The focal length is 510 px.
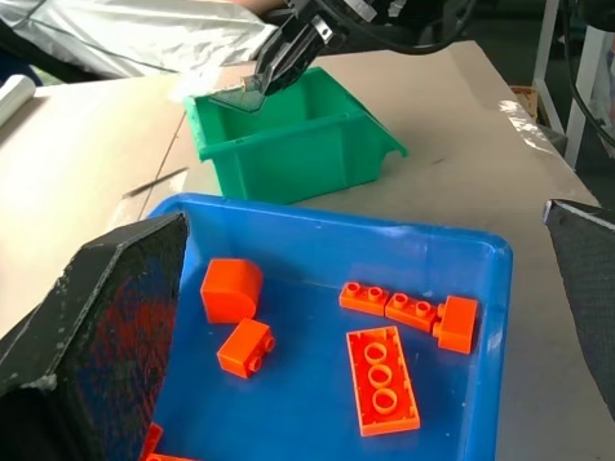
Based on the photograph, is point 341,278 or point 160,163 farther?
point 160,163

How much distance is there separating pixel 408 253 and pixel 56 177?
38.0 cm

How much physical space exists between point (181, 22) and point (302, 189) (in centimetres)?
72.6

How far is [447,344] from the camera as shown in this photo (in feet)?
0.94

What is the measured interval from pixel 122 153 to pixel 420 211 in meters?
0.32

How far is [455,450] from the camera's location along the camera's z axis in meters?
0.25

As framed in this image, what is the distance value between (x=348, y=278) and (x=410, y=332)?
2.09 inches

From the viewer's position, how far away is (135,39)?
0.96m

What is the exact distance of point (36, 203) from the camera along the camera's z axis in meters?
0.48

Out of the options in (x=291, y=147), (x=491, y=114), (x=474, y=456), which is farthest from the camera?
(x=491, y=114)

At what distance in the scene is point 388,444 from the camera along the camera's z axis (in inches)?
9.99

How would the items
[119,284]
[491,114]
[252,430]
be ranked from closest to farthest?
[119,284] → [252,430] → [491,114]

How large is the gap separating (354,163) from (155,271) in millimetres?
342

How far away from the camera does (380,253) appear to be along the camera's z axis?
307 mm

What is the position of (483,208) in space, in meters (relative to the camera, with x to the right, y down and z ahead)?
(0.138, -0.017, 0.394)

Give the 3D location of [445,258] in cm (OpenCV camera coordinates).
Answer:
(7.9, 1.7, 29.3)

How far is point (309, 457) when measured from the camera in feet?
0.84

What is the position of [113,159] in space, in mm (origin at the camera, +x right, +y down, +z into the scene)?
(-199, -73, 523)

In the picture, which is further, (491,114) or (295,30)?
(491,114)

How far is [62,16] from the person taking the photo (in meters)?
0.95

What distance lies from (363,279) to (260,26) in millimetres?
853

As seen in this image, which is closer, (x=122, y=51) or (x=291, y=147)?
(x=291, y=147)

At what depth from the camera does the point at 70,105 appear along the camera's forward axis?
648 mm
